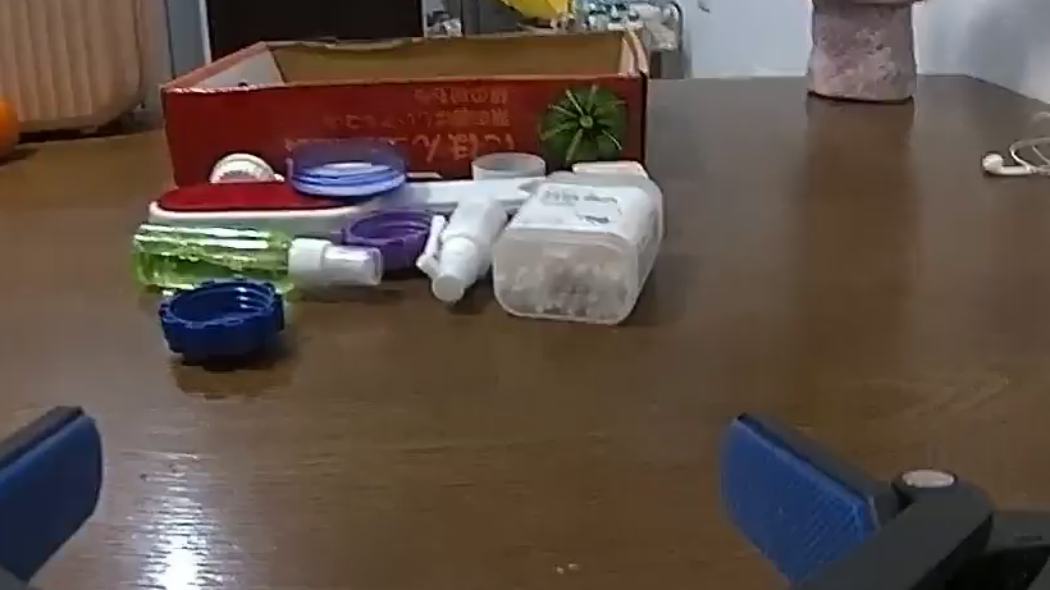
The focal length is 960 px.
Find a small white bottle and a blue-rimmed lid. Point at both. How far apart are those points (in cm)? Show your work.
Small white bottle: at (464, 247), depth: about 45.0 cm
Blue-rimmed lid: at (346, 172), depth: about 52.3 cm
Gap in the image plane: about 7.1 cm
Depth gap = 52.3 - 45.0 = 7.3 cm
Total distance = sqrt(gap in the image plane^2 + depth gap^2) = sqrt(7.1^2 + 7.3^2) = 10.2 cm
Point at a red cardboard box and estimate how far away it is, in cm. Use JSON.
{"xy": [398, 106], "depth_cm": 60.5}
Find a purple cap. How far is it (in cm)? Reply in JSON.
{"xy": [388, 233], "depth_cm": 49.1}
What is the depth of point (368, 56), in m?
0.818
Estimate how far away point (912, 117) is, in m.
0.749
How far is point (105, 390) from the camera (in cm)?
37.6
